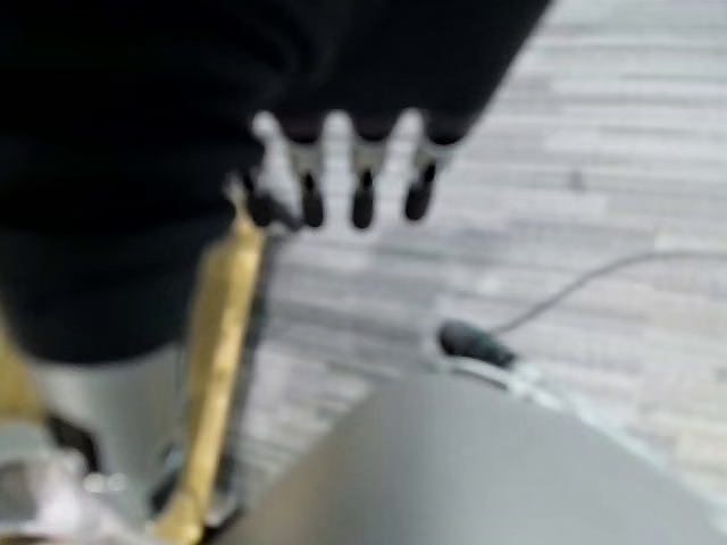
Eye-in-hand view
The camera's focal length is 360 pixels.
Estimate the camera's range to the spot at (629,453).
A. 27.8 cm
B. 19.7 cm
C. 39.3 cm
B
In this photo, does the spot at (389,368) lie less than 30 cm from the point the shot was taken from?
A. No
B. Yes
A
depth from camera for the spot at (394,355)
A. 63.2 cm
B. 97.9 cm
A
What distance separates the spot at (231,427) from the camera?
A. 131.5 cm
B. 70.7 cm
B
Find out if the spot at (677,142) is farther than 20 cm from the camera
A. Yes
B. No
A
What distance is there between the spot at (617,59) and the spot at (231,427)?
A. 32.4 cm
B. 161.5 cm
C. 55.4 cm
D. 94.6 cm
D
